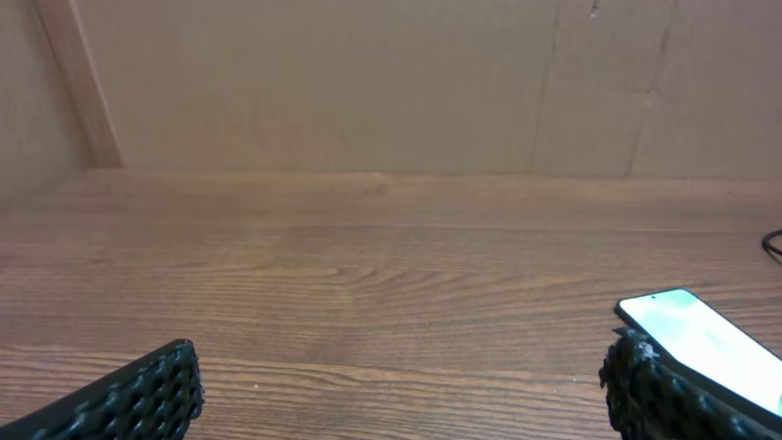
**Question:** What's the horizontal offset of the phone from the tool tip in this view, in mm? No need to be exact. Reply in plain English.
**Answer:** 242 mm to the right or so.

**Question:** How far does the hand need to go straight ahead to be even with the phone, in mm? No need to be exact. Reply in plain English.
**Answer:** Approximately 164 mm.

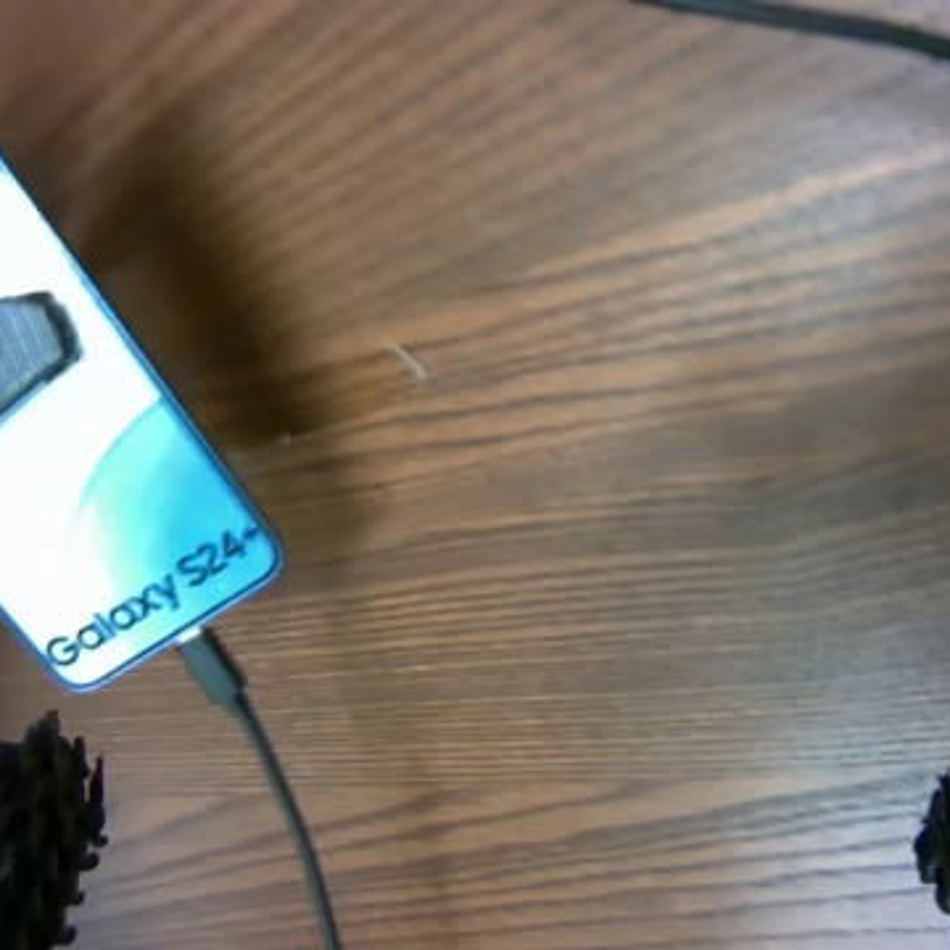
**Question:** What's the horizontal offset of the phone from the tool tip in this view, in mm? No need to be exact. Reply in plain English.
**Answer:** 122 mm to the left or so.

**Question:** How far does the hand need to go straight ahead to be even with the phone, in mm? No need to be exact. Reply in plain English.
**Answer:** Approximately 133 mm.

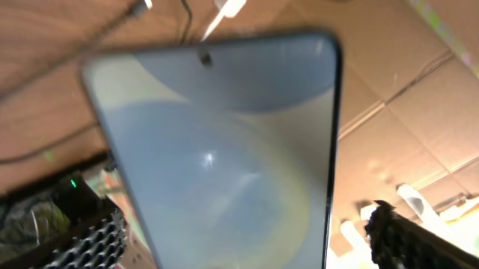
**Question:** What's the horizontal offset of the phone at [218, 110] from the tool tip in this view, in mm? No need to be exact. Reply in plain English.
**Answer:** 5 mm to the left or so.

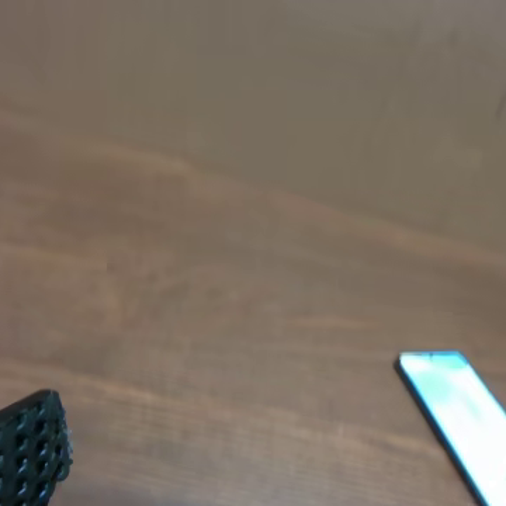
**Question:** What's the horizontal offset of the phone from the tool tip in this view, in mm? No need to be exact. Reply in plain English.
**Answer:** 145 mm to the right or so.

